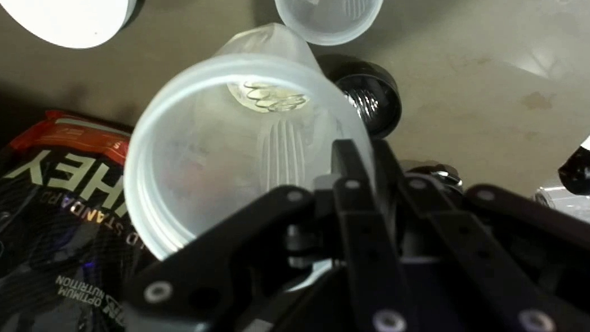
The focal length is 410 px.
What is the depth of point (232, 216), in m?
0.112
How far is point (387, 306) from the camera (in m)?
0.072
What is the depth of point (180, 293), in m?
0.084
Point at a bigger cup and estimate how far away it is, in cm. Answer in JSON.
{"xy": [205, 170], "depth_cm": 21.1}
